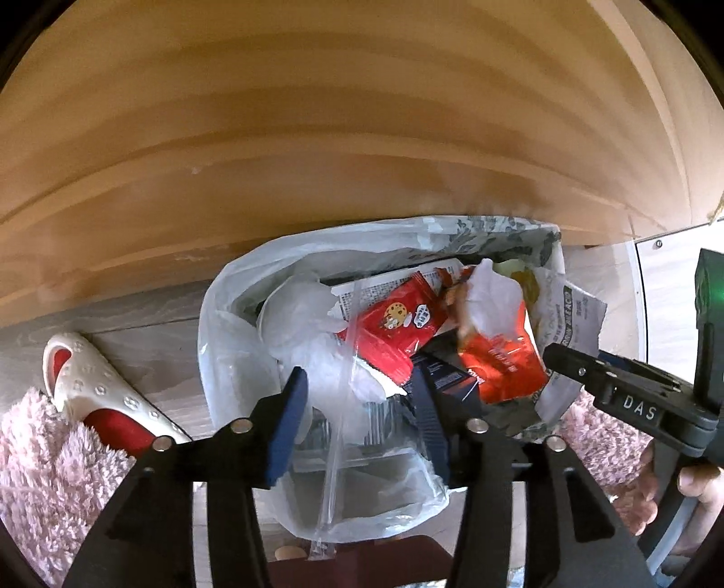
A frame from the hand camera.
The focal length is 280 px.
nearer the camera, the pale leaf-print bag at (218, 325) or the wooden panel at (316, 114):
The wooden panel
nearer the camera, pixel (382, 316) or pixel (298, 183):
Pixel (298, 183)
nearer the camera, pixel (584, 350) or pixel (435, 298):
Pixel (584, 350)
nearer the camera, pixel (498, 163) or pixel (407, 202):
Pixel (498, 163)
